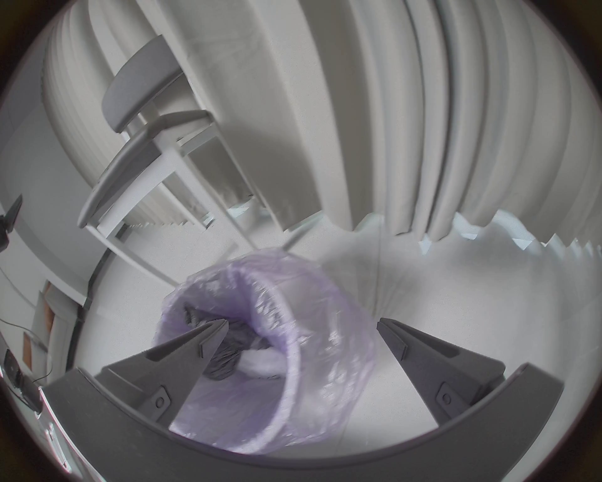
[request] How much farther into the scene does the surface at (260,159) lie than the surface at (229,269) in mm?
[reply] 160
[request] Is the surface at (422,299) farther from the camera than the surface at (150,246)? Answer yes or no.
[reply] no
[request] Which is further off, the surface at (236,247) or the surface at (245,377)?
[reply] surface at (236,247)
[request] What's the as-the-crow-flies distance from the surface at (245,377) to the surface at (422,299) in mm?
[reply] 379
